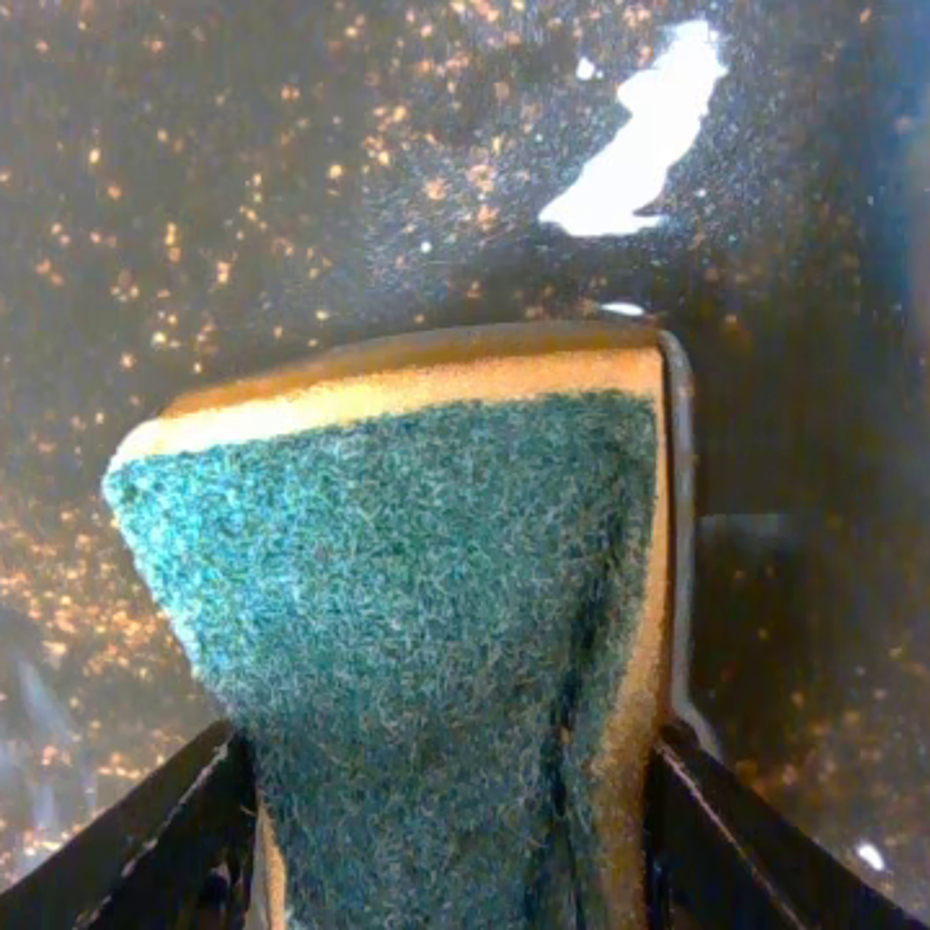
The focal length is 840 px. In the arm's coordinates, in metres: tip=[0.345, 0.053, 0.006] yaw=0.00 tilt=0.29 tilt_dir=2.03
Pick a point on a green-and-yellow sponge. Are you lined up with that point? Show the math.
Green-and-yellow sponge: pixel (393, 569)
Going straight down, the gripper lands at: (437, 769)
Error right in the image ≈ -0.003 m
Error up in the image ≈ 0.026 m
Image right, in the arm's axes = (cos(yaw), sin(yaw)) = (cos(0.00), sin(0.00)) = (1.000, 0.000)
Image up, in the arm's axes = (-sin(yaw), cos(yaw)) = (0.000, 1.000)
Move = error right × image right + error up × image up = -0.003 × (1.000, 0.000) + 0.026 × (0.000, 1.000) = (-0.003, 0.026) m
New position = tip + move = (0.345, 0.053) + (-0.003, 0.026) = (0.342, 0.079) m
Distance to move = √((-0.003)² + 0.026²) = 0.026 m
Lined up (within 0.02 m)? 0.026 ≥ 0.02, so no
